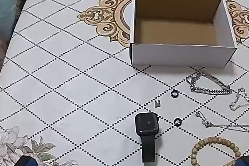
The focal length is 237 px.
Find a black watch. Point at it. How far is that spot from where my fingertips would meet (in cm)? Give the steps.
Where the fingertips would meet: pixel (134, 150), depth: about 13.1 cm
Black watch: pixel (147, 135), depth: about 33.9 cm
Ahead = object depth - fingertip depth = 33.9 - 13.1 = 20.8 cm
Right of the fingertips: about 1.9 cm
Down from the fingertips: about 3.3 cm
Straight-line distance = sqrt(ahead^2 + right^2 + down^2) = sqrt(20.8^2 + 1.9^2 + 3.3^2) = 21.1 cm
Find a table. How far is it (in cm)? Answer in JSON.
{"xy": [71, 73], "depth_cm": 43.1}
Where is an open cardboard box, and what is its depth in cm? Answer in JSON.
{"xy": [181, 30], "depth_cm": 47.1}
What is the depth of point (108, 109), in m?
0.403
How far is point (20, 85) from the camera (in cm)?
41.9
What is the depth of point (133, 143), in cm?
37.9
